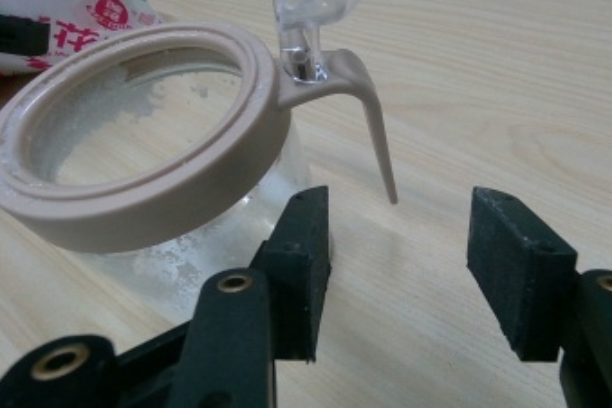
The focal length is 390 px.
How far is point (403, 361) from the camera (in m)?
0.145
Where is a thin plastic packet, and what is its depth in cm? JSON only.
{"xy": [89, 8], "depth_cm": 26.1}
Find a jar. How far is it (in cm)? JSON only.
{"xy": [120, 204], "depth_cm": 8.7}
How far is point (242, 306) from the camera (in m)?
0.062
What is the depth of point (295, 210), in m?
0.088
